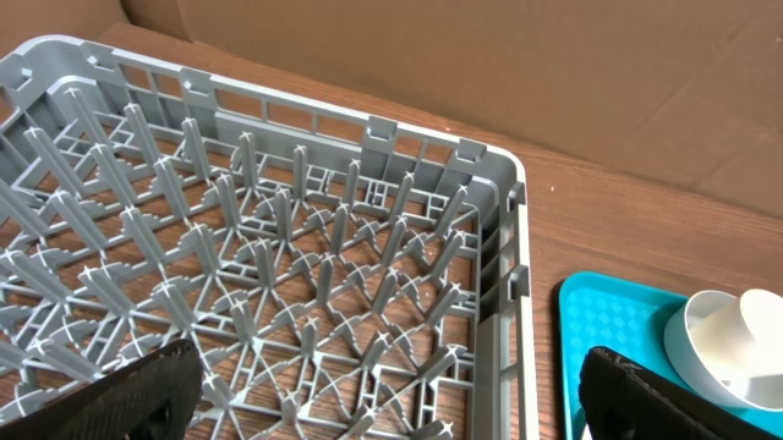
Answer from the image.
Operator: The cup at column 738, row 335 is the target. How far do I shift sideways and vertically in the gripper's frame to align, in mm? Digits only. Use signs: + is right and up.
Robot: [326, -187]
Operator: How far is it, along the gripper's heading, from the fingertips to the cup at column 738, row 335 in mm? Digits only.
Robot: 215
